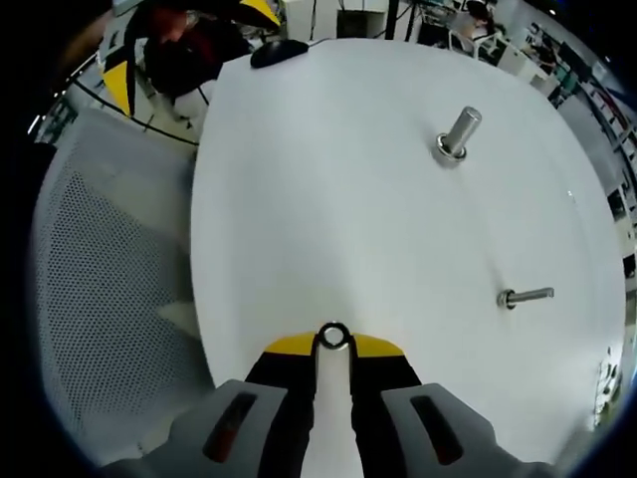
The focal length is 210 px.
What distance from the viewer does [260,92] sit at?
224 mm

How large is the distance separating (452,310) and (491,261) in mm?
62

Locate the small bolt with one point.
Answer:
[525, 295]

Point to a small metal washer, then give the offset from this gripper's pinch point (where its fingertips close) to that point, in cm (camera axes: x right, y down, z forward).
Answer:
(332, 336), offset (0.1, -0.3, 0.0)

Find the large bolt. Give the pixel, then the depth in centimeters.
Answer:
(457, 132), 14.1 centimeters

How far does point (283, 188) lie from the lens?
0.566ft

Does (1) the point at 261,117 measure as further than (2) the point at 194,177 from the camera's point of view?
Yes

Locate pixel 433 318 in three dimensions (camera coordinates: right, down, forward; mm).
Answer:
(81, 55, 137)

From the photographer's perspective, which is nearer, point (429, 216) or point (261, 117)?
point (429, 216)

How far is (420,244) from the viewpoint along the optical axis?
15.4cm

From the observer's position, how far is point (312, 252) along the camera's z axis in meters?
0.155

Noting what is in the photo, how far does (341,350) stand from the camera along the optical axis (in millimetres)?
134

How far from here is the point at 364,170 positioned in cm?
17.6

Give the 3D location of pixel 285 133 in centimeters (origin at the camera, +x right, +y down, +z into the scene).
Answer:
(-4.1, -11.3, 19.3)

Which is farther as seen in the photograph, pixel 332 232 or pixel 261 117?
pixel 261 117

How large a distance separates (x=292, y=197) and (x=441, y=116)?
216 mm

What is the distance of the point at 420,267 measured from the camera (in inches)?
5.87

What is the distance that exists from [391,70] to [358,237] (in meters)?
0.293

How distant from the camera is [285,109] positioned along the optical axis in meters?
0.207

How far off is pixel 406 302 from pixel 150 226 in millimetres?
233
